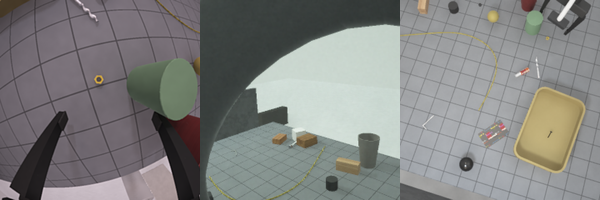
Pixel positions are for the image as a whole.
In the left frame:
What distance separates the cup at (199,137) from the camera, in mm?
Around 61 millimetres.
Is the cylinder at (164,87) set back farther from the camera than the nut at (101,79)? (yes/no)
No.
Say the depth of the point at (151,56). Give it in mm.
Around 123 millimetres.
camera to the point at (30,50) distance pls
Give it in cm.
Around 10.6 centimetres.
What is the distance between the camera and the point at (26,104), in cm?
Around 12.1 centimetres.
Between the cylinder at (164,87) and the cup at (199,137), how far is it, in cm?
Around 7.5 centimetres.
